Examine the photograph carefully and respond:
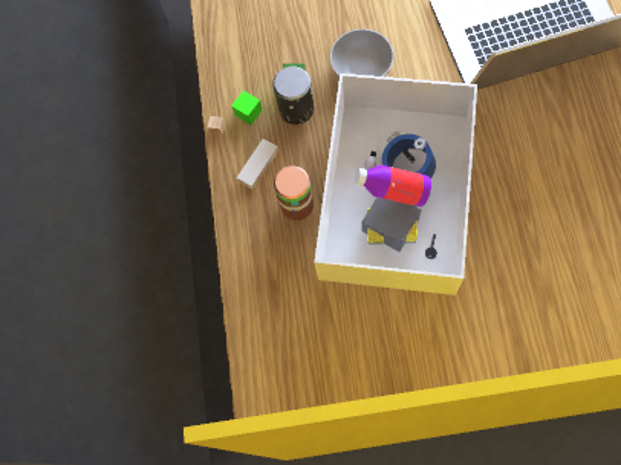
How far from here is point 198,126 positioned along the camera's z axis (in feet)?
8.296

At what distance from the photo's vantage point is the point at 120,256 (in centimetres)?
157.4

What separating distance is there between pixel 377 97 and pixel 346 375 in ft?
1.807

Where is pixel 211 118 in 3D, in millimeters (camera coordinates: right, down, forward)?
(-202, -234, 1456)

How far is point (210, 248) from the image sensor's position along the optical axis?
93.57 inches

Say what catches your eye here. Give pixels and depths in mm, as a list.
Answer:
- bowl [361, 54]: 1505 mm
- laptop [533, 16]: 1497 mm
- block [257, 164]: 1423 mm
- box [390, 221]: 1322 mm

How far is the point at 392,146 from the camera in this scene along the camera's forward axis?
1364 mm

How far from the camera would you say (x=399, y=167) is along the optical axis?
141.7 centimetres

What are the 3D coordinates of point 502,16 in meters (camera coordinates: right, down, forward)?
(0.407, -0.460, 1.502)

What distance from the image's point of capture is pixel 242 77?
1.513 metres

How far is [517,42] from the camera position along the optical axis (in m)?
1.479

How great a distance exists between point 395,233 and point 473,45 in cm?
46.6

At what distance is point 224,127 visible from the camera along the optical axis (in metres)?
1.476
